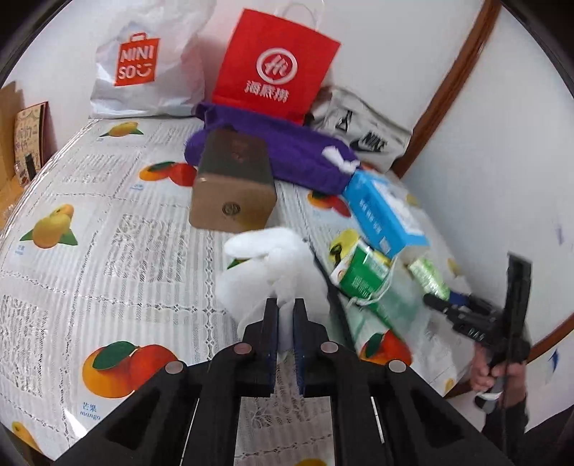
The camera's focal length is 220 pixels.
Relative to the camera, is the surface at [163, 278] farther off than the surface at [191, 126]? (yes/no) No.
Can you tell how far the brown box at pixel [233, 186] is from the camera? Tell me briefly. Roughly 188 mm from the viewpoint.
